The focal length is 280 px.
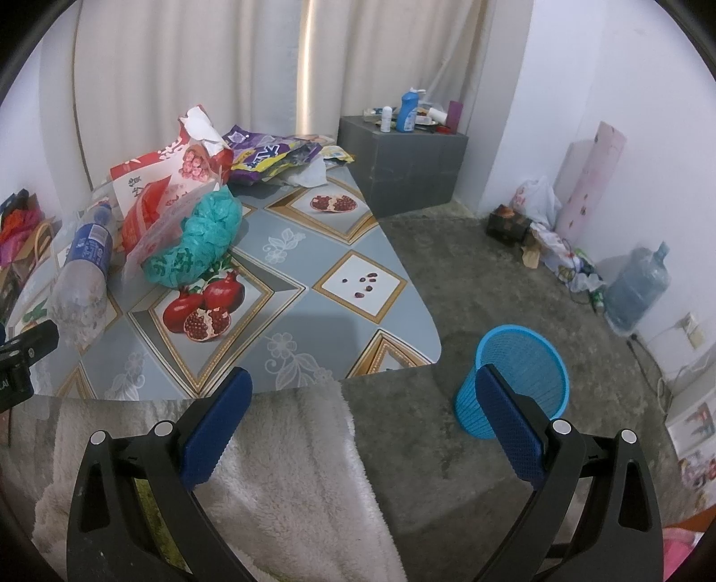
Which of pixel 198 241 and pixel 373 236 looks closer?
pixel 198 241

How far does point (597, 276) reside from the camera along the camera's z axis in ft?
3.203

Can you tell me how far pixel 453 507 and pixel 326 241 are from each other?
1.969 feet

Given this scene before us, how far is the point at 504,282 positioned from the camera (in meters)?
0.993

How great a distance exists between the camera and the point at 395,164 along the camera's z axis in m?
1.028

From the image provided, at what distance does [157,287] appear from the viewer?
0.733 ft

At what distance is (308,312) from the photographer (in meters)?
0.224

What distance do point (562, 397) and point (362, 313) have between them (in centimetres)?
52.7

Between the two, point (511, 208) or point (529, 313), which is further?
point (511, 208)

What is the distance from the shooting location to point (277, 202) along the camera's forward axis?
13.47 inches

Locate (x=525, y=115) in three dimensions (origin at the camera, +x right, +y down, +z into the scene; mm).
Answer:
(756, -845, 939)

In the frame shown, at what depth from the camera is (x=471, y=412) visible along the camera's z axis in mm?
550

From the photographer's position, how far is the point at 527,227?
1101mm

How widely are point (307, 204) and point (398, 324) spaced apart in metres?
0.209

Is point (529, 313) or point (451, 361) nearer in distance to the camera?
point (451, 361)

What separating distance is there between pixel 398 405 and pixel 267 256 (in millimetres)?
506

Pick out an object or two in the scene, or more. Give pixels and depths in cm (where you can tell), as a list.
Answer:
- purple wrapper (268,154): 32.2 cm
- blue mesh bin (519,376)

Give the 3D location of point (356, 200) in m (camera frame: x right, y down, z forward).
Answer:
(-0.010, -0.129, 0.365)
